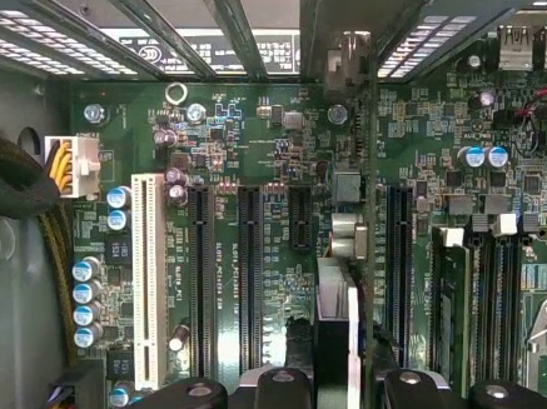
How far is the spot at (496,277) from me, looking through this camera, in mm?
202 mm

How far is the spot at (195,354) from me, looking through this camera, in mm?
212 mm

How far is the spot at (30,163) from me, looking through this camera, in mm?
174 mm

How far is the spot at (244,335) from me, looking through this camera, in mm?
212 mm

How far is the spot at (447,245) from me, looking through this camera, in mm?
187 mm

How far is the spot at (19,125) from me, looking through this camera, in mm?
185 mm

